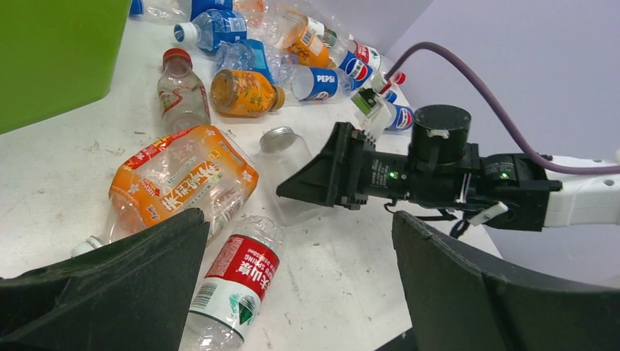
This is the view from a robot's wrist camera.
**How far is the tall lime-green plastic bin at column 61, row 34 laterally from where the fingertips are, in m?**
Left by 0.215 m.

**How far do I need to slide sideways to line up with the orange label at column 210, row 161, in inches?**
Left by 4.2 in.

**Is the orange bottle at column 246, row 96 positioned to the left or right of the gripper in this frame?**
Left.

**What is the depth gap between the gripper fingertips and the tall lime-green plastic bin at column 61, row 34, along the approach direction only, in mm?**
189 mm.

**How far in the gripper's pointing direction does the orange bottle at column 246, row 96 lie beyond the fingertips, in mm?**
303 mm.

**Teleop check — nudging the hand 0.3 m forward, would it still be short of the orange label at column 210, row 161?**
No.

